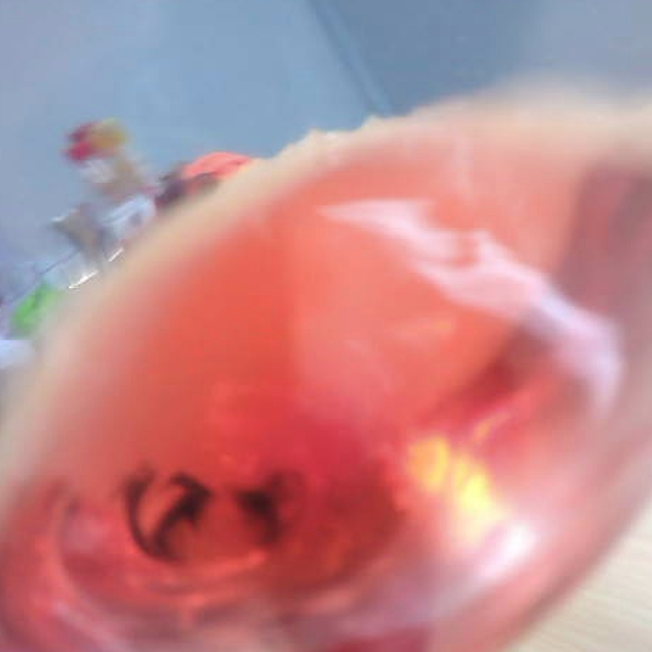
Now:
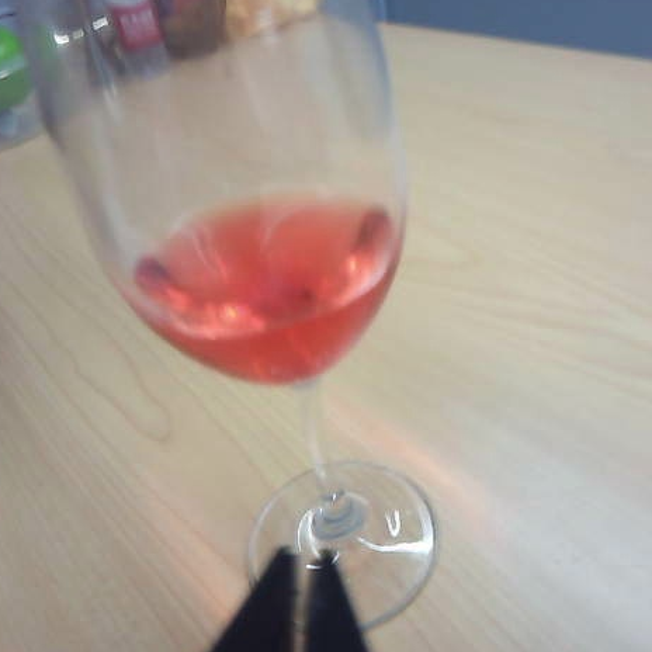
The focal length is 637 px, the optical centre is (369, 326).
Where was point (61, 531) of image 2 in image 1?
out of view
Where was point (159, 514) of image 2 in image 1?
out of view
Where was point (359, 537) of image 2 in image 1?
out of view
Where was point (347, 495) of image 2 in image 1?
out of view
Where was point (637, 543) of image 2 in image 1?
out of view
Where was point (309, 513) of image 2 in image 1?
out of view
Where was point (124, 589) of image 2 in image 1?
out of view
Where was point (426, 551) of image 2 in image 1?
out of view
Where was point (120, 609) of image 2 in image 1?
out of view
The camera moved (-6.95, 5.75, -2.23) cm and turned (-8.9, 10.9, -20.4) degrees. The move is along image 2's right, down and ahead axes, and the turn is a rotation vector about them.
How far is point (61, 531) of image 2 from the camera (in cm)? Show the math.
In image 1: out of view, so can't triangulate
Depth ≈ 27.8 cm
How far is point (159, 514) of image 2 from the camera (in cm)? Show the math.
In image 1: out of view, so can't triangulate
Depth ≈ 27.8 cm
